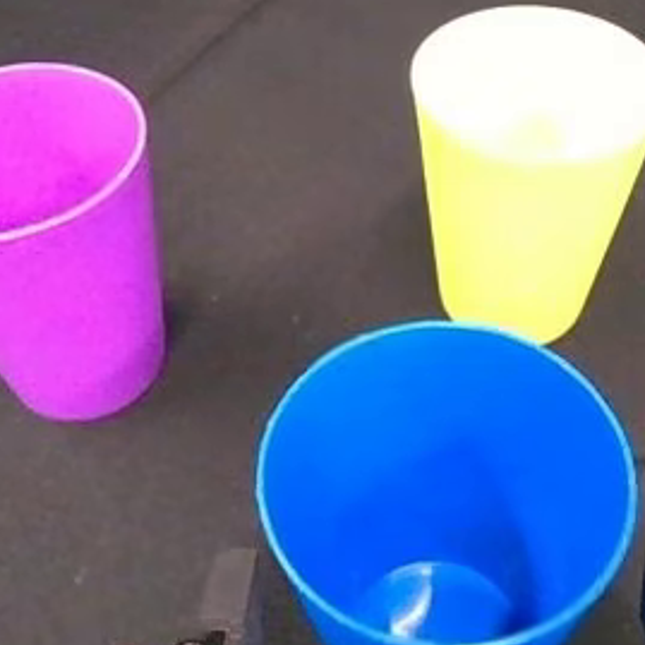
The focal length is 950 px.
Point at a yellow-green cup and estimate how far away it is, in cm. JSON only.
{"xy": [540, 99], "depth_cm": 27.0}
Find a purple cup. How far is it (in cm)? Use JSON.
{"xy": [8, 181], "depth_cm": 25.5}
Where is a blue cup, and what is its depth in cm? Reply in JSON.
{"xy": [449, 483], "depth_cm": 21.1}
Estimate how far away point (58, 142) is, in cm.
25.2
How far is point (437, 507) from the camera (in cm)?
21.8
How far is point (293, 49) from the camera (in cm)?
38.8
